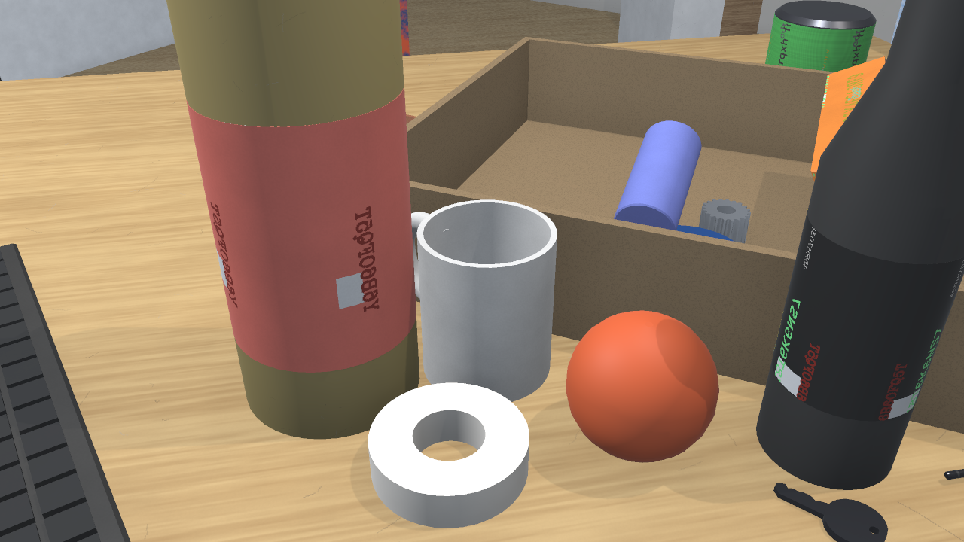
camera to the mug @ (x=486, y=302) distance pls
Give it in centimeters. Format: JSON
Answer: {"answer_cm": 36.4}
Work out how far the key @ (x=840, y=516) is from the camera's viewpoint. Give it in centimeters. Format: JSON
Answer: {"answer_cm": 33.2}
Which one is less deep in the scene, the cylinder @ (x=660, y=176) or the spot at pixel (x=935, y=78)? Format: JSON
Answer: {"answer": "spot at pixel (x=935, y=78)"}
